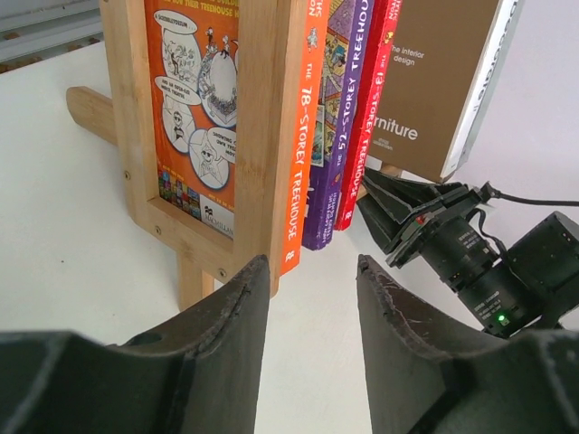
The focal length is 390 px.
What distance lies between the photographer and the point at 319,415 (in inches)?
14.60

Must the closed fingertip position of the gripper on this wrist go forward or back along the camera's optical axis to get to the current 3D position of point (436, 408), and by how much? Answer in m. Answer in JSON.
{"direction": "back", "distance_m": 0.094}

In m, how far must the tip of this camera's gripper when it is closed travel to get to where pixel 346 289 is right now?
0.314

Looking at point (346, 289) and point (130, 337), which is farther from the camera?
point (346, 289)

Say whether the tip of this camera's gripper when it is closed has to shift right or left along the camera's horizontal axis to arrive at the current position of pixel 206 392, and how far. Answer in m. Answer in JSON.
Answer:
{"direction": "left", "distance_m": 0.023}

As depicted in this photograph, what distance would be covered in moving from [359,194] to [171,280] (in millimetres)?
194

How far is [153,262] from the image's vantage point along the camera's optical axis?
323 mm

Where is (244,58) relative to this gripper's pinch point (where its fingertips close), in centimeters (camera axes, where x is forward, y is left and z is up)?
(3.3, 3.0, 9.2)

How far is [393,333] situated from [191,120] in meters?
0.206

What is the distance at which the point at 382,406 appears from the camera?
8.8 cm

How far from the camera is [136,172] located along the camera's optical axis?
11.30 inches

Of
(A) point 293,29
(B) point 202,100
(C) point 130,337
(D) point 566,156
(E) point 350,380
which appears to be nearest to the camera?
(A) point 293,29

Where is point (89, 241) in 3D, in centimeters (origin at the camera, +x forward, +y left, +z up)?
(30.0, 14.9, -1.9)

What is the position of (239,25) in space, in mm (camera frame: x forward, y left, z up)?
(177, 22, 87)

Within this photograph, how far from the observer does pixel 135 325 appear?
0.983ft

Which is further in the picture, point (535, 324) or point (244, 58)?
point (535, 324)

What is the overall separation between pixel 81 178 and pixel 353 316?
0.305 meters

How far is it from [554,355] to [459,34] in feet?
1.243

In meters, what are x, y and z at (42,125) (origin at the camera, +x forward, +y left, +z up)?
(0.308, 0.187, 0.070)

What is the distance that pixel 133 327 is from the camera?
11.74 inches

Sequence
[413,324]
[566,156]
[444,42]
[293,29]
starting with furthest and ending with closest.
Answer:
[566,156]
[444,42]
[293,29]
[413,324]

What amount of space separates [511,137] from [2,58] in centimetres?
70.9

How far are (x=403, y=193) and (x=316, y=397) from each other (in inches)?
8.55

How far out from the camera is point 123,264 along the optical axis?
0.309m

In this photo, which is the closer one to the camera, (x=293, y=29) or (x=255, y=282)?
(x=255, y=282)

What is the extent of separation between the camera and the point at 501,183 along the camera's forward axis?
0.724 meters

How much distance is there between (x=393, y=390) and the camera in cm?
7.5
